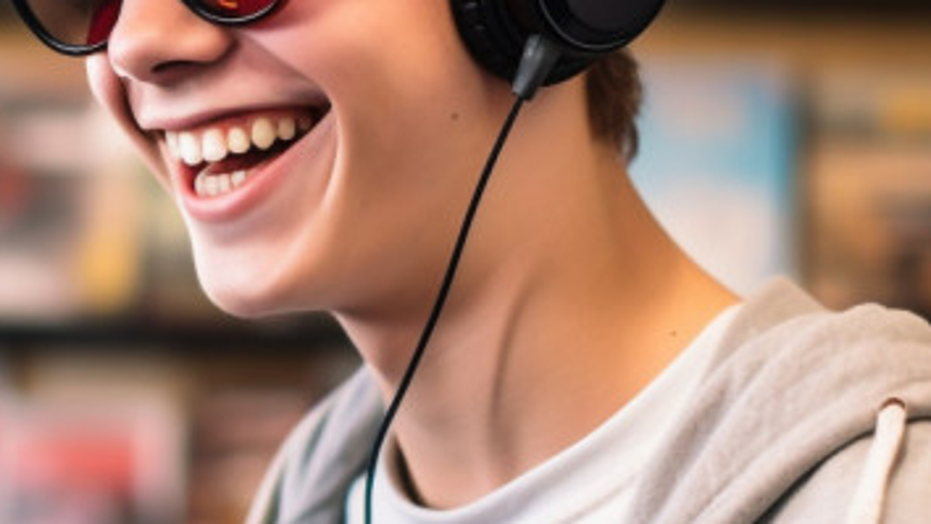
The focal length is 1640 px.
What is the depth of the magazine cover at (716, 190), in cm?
223.0
